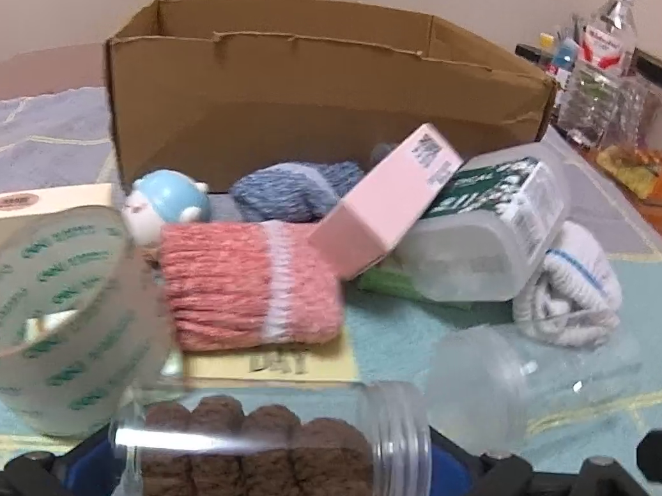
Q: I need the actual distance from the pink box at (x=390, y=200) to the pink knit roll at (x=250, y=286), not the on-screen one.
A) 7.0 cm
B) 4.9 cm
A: A
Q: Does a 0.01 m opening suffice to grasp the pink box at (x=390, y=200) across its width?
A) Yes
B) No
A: B
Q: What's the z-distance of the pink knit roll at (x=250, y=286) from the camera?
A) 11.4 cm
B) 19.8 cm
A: B
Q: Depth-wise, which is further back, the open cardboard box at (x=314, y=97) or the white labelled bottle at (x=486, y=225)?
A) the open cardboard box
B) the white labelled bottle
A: A
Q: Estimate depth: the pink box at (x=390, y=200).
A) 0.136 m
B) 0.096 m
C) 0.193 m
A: C
